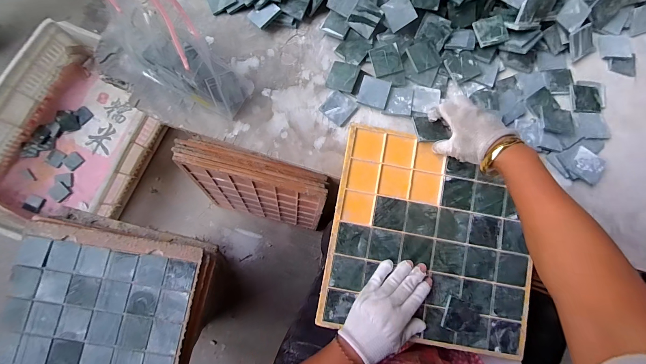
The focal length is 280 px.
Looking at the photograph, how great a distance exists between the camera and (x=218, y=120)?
1.507 ft

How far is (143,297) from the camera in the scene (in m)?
0.46

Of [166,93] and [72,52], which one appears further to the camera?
[72,52]

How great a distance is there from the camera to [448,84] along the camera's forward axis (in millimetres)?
492

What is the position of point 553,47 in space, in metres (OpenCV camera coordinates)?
(0.415, -0.242, 0.497)

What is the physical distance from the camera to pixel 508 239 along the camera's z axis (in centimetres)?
43.9

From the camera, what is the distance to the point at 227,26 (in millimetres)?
489

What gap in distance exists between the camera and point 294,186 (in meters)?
0.59

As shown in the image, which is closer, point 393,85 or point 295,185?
point 393,85

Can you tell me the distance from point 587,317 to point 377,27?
1.581ft

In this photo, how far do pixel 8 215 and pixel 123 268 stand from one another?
376 mm

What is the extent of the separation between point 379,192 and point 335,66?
0.23 m

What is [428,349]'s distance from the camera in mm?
466

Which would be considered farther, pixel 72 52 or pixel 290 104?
pixel 72 52

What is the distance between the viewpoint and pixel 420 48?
0.48m

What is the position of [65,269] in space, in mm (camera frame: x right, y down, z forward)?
(-416, 142, 445)

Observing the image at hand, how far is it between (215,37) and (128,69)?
152mm

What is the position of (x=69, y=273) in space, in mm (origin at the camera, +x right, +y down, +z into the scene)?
(-409, 147, 445)

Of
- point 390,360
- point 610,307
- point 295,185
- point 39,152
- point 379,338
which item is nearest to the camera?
point 610,307

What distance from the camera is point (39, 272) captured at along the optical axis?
0.44 meters

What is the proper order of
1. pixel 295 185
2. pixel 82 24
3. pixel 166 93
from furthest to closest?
pixel 82 24
pixel 295 185
pixel 166 93

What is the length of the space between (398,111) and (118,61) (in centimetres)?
47.1

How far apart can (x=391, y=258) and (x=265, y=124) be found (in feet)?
1.00
